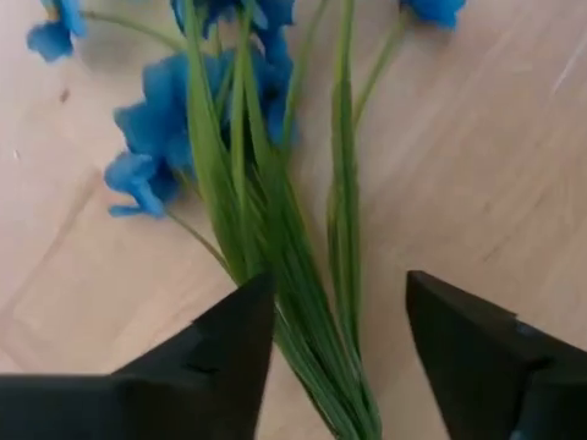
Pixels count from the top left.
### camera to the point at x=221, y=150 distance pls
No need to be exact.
0.11 metres

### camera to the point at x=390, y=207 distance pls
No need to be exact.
0.15 metres

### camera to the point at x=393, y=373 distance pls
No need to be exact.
0.15 metres

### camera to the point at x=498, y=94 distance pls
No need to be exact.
0.14 metres

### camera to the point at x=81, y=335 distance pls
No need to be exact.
0.17 metres

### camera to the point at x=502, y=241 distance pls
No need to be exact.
0.14 metres

